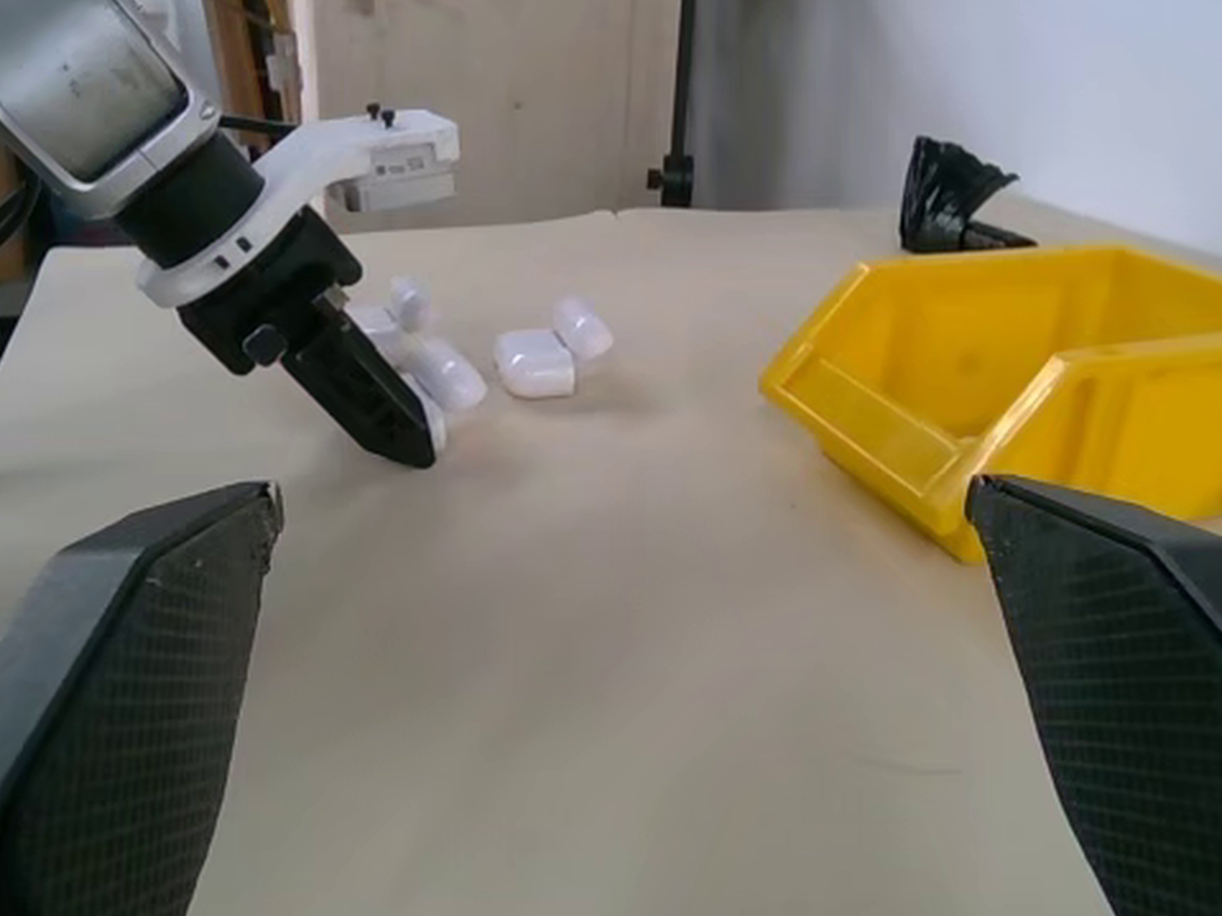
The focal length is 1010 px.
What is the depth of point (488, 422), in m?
0.444
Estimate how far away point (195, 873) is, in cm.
7.8
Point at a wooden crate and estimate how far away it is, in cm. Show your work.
Position in the image: (491, 39)
Opposite edges: (294, 33), (677, 33)
Size in pixels = 677 - 294 = 383 px
True size ≈ 39.7 cm
Distance = focal length * true size / size in pixels = 1010 * 39.7 / 383 = 104.7 cm
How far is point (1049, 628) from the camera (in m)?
0.088
